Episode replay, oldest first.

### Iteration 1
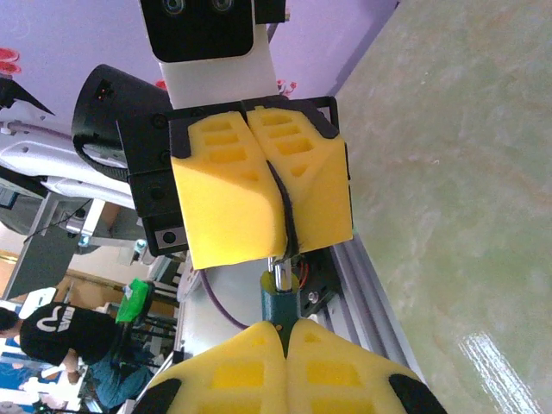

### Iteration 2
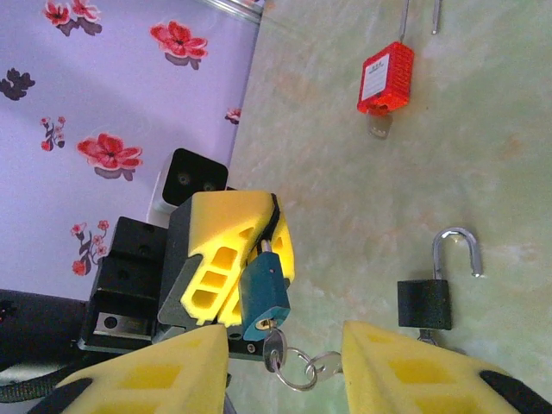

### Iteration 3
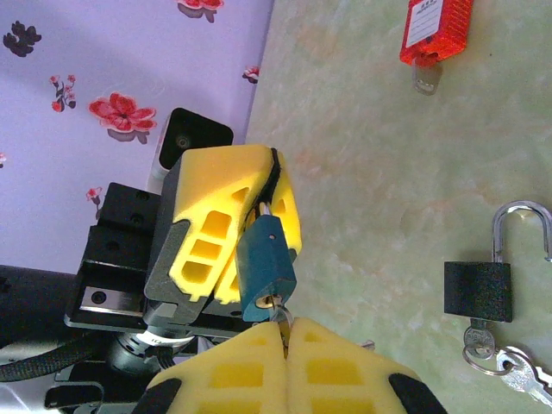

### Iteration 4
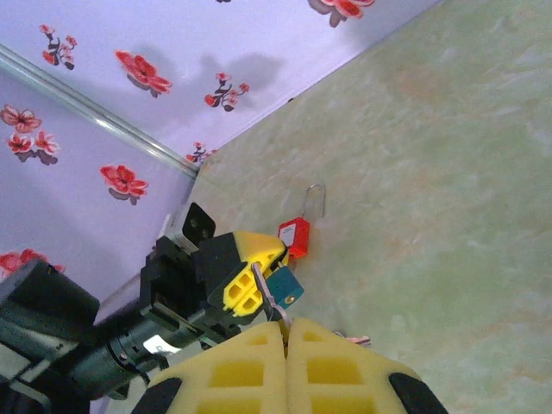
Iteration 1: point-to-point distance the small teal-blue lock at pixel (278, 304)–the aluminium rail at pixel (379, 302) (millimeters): 269
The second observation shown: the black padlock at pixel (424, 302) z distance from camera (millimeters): 195
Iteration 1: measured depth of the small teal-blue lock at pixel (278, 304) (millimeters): 87
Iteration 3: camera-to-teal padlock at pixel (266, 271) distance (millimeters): 99
